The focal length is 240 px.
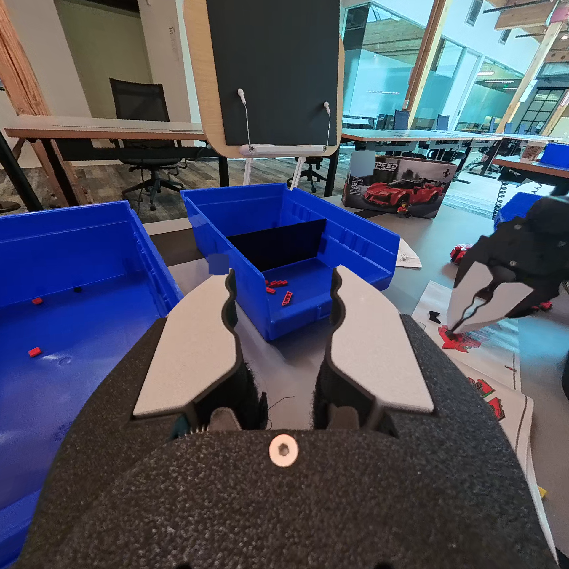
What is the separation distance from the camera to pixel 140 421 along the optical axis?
59mm

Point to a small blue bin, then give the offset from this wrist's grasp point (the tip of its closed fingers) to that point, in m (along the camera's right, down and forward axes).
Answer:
[362,245], offset (0.119, -0.050, 0.217)

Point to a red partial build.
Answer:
(460, 253)

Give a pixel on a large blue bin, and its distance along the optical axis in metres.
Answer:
(77,245), 0.302 metres

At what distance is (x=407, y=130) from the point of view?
3.49 m

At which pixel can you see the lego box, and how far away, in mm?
[398, 190], 675 mm

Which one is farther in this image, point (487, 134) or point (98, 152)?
point (487, 134)

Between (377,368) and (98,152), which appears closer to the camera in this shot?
(377,368)

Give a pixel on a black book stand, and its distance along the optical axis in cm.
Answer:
[274, 74], 44.5 cm

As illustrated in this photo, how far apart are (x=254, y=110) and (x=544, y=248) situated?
47.8 centimetres

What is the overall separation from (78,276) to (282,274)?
11.21 inches

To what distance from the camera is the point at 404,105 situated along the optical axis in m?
4.12

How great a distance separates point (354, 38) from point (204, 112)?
6128 millimetres

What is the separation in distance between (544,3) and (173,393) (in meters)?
8.50

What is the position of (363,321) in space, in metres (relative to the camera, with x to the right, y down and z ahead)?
(0.029, 0.013, 0.088)

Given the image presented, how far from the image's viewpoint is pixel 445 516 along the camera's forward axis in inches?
1.61

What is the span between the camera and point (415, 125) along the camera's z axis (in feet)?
15.83

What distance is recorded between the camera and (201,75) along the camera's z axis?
385mm

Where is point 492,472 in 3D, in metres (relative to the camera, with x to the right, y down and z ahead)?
(0.043, 0.039, 0.049)

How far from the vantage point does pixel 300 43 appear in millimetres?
455

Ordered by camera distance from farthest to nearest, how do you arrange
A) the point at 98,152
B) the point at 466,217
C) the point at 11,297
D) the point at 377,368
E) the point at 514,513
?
the point at 98,152 > the point at 466,217 > the point at 11,297 > the point at 377,368 > the point at 514,513

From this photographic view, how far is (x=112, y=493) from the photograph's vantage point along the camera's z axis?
0.04 metres

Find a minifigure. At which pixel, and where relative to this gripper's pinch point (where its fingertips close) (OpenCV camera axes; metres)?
(403, 210), offset (0.336, -0.199, 0.530)
